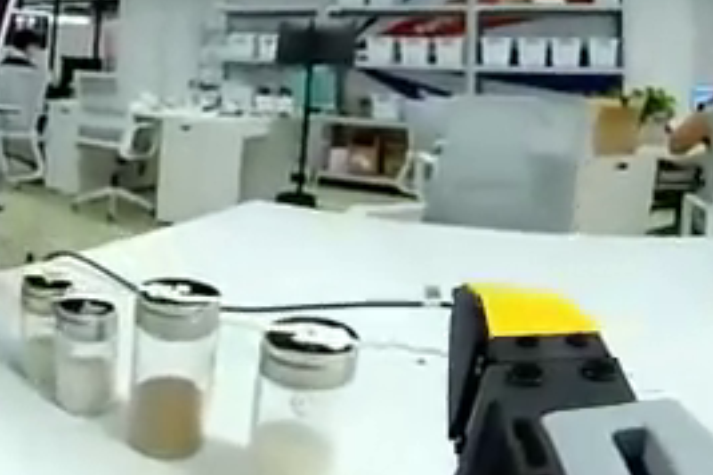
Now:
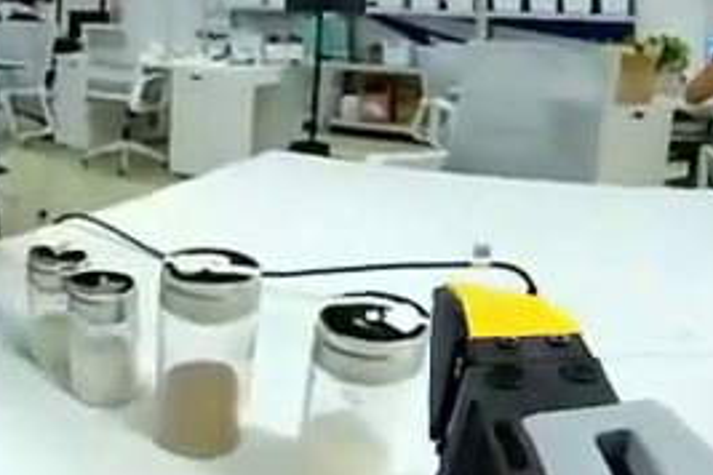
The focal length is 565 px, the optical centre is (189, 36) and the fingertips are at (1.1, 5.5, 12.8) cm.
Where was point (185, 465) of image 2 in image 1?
[155, 466]
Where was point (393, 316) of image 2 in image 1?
[326, 335]
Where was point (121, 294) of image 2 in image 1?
[102, 316]
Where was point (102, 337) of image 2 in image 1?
[85, 356]
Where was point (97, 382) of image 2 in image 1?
[80, 394]
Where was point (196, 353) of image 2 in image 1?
[164, 368]
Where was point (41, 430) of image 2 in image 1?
[29, 436]
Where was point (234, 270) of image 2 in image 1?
[196, 298]
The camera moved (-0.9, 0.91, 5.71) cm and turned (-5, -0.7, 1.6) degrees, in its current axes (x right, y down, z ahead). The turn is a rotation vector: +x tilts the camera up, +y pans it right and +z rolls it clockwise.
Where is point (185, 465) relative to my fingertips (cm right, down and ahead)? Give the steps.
Match in image 1: (155, 466)
Lens distortion: too large to triangulate
Depth by eye ≈ 25.4 cm
Right of the camera ≈ -0.2 cm
Down from the camera ≈ 24.6 cm
From the fingertips = (right, down, depth) - fingertips = (-0.2, 24.6, 25.4) - (1.1, 5.5, 12.8) = (-1.3, 19.1, 12.6) cm
Between the fingers? no
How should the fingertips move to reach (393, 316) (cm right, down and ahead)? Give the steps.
Match in image 1: (326, 335)
Lens distortion: too large to triangulate
Depth by eye ≈ 22.0 cm
Right of the camera ≈ 9.2 cm
Down from the camera ≈ 12.7 cm
From the fingertips = (right, down, depth) - fingertips = (9.2, 12.7, 22.0) - (1.1, 5.5, 12.8) = (8.1, 7.2, 9.2) cm
Between the fingers? no
